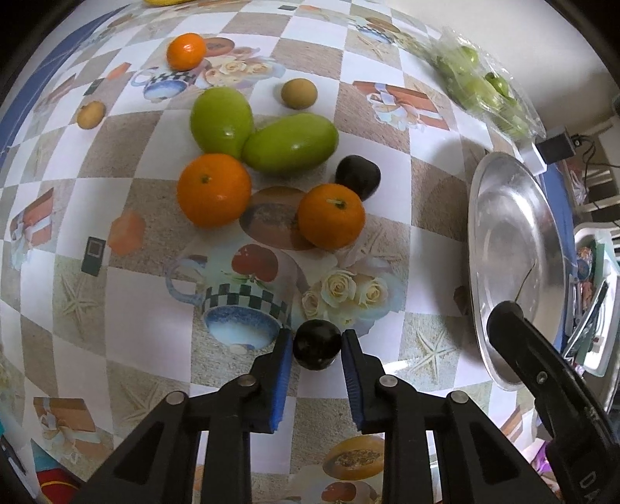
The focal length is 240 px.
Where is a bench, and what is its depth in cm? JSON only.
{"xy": [135, 294], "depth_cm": 11.4}
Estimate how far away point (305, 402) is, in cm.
13.3
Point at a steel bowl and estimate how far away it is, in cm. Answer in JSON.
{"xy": [503, 216], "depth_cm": 18.7}
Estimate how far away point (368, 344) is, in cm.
14.5
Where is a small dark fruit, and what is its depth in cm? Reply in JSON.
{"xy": [317, 344], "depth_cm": 11.2}
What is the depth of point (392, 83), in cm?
16.8
